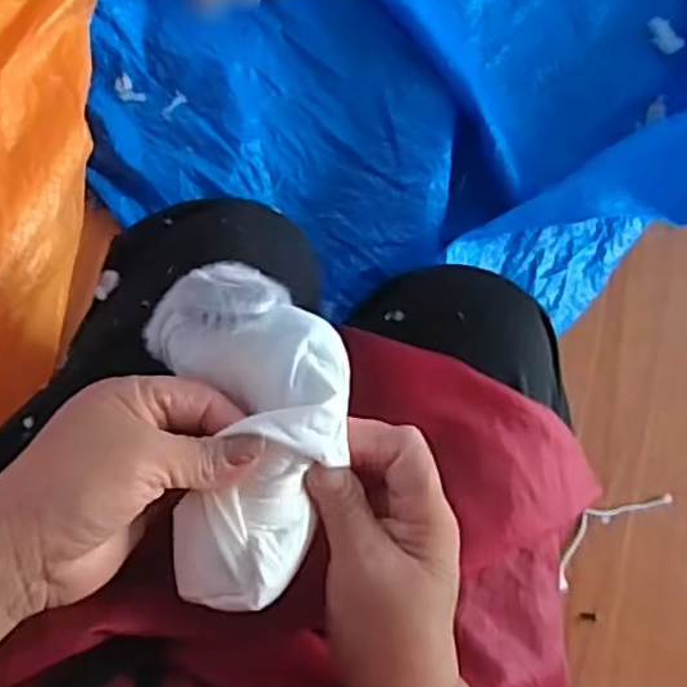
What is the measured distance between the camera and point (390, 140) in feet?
2.749

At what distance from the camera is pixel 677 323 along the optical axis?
889 mm

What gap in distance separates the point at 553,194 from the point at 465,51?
197mm

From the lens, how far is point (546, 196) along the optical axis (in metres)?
0.787

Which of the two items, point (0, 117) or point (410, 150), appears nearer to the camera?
point (0, 117)

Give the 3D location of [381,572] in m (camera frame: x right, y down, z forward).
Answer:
(0.014, 0.098, 0.344)

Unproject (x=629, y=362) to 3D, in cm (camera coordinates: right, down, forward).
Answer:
(29.5, 1.8, 87.6)

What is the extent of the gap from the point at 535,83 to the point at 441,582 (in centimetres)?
66.3

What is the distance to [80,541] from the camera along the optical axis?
29.7cm

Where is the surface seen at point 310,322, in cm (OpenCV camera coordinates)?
(-1.7, -1.0, 35.8)

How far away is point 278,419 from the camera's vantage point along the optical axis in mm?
333

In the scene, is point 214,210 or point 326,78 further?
point 326,78

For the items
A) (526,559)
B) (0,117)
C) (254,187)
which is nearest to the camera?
(526,559)

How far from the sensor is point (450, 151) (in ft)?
2.692

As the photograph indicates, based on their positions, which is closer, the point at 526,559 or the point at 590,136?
the point at 526,559

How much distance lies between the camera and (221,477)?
0.329m

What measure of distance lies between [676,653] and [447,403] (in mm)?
563

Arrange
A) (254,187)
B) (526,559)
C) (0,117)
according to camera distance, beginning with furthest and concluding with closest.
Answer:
(254,187) → (0,117) → (526,559)

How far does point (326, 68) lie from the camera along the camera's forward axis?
0.852 metres

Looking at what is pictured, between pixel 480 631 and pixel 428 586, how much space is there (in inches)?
3.92

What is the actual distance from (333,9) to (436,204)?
25.6cm

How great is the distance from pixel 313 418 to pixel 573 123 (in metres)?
0.645

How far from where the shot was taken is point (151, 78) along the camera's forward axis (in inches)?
31.55
